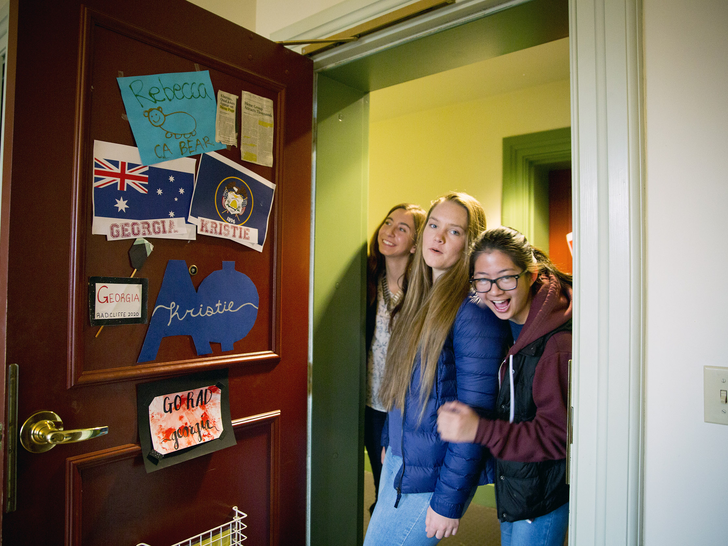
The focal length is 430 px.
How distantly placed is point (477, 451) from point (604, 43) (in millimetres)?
1028

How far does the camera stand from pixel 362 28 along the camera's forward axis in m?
1.27

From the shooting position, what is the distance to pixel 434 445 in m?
1.29

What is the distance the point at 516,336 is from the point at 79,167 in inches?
48.7

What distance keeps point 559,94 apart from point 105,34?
104 inches

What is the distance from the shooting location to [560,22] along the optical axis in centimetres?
113

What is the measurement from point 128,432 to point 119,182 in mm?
592

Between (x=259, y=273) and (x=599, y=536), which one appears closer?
(x=599, y=536)

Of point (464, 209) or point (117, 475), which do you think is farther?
point (464, 209)

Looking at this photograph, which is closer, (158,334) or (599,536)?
(599,536)

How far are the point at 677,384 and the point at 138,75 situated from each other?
4.39 ft

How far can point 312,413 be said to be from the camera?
4.82 feet

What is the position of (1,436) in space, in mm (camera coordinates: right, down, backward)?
(-709, 319, -840)

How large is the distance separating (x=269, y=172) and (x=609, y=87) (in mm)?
901

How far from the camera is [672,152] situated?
0.83 metres

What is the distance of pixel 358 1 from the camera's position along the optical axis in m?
1.28

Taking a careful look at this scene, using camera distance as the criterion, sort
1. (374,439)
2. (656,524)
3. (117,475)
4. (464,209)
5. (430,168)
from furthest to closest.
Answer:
(430,168), (374,439), (464,209), (117,475), (656,524)

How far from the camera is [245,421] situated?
49.3 inches

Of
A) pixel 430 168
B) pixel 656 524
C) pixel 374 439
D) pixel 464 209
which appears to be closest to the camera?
pixel 656 524

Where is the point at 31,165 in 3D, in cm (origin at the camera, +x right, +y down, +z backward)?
(-67, -22, -87)

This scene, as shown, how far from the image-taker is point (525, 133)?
2864mm

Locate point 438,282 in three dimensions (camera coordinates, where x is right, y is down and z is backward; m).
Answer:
(0.26, 0.03, -1.48)

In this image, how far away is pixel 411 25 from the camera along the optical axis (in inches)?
47.5
